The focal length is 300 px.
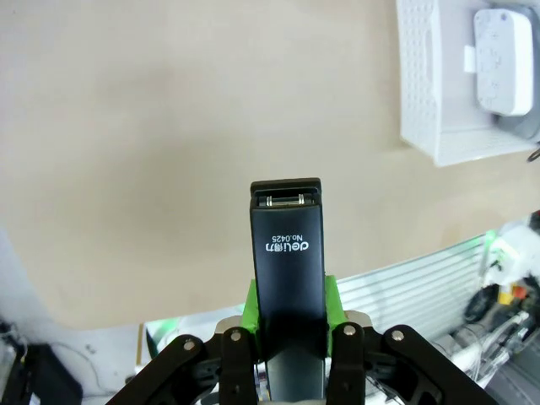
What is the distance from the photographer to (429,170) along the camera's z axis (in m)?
0.36

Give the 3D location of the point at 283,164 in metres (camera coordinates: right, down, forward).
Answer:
(0.008, -0.056, 0.311)

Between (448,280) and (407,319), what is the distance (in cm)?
15.2

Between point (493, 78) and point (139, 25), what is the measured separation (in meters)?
0.41

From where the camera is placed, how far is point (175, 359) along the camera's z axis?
92 millimetres

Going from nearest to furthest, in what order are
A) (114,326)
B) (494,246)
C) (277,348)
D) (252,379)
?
1. (252,379)
2. (277,348)
3. (114,326)
4. (494,246)

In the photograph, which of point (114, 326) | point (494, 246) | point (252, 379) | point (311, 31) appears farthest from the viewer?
point (494, 246)

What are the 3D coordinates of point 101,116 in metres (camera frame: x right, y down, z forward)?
(-0.162, -0.095, 0.241)

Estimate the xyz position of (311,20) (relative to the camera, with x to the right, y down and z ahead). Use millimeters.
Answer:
(35, -191, 251)

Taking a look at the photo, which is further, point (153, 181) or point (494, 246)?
point (494, 246)

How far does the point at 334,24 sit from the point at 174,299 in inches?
14.04

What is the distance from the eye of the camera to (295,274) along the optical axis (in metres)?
0.11

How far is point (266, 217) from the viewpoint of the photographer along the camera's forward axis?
0.352ft

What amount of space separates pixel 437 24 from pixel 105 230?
38.2 cm

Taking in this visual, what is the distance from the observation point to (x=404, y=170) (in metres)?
0.35

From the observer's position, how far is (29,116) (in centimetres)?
21.6

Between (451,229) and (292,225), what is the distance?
1.387ft

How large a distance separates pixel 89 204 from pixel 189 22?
20.2 centimetres

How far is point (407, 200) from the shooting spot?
0.38 meters

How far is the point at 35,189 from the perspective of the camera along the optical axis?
24.7 cm

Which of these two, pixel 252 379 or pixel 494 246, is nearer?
pixel 252 379

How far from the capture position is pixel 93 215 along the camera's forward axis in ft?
0.91

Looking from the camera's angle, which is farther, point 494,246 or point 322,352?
point 494,246
